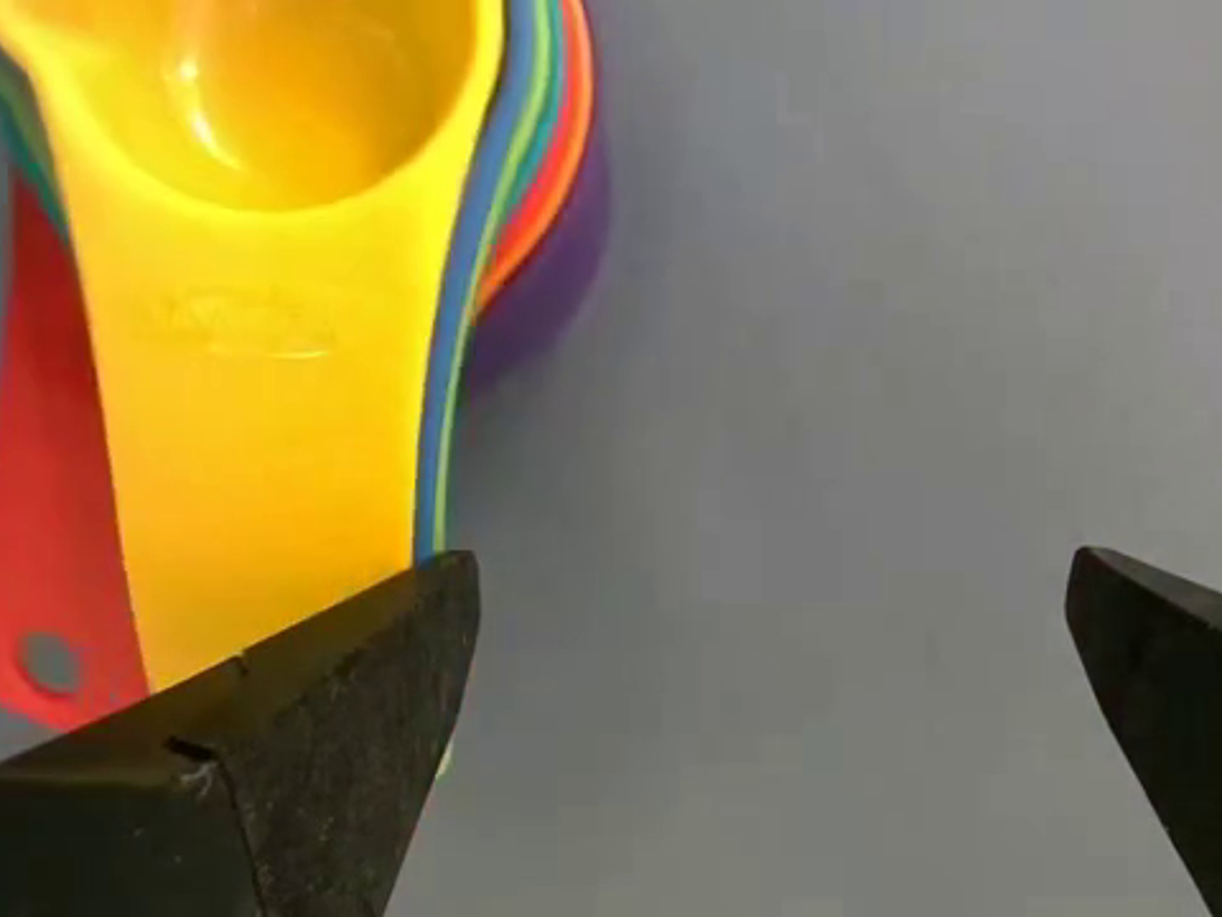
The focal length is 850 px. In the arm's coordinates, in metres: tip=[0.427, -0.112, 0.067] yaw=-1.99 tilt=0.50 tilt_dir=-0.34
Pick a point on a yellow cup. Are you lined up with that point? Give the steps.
Yellow cup: at (263, 103)
Where the gripper would land: (778, 600)
Offset right in the picture ≈ -0.063 m
Offset up in the picture ≈ 0.060 m
Picture right, in the arm's axes = (cos(yaw), sin(yaw)) = (cos(-1.99), sin(-1.99)) = (-0.407, -0.913)
Picture up, in the arm's axes = (-sin(yaw), cos(yaw)) = (0.913, -0.407)
Move = offset right * picture right + offset up * picture up = -0.063 * (-0.407, -0.913) + 0.060 * (0.913, -0.407) = (0.080, 0.033) m
New position = tip + move = (0.427, -0.112) + (0.080, 0.033) = (0.507, -0.079) m
Distance to move = sqrt(0.080^2 + 0.033^2) = 0.087 m
Lined up (within 0.02 m)? 0.087 >= 0.02, so no
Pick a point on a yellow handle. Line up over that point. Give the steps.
Yellow handle: at (263, 485)
Where the gripper would land: (778, 600)
Offset right in the picture ≈ -0.059 m
Offset up in the picture ≈ 0.014 m
Picture right, in the arm's axes = (cos(yaw), sin(yaw)) = (cos(-1.99), sin(-1.99)) = (-0.407, -0.913)
Picture up, in the arm's axes = (-sin(yaw), cos(yaw)) = (0.913, -0.407)
Move = offset right * picture right + offset up * picture up = -0.059 * (-0.407, -0.913) + 0.014 * (0.913, -0.407) = (0.037, 0.048) m
New position = tip + move = (0.427, -0.112) + (0.037, 0.048) = (0.464, -0.064) m
Distance to move = sqrt(0.037^2 + 0.048^2) = 0.061 m
Already lined up (within 0.02 m)? 0.061 >= 0.02, so no
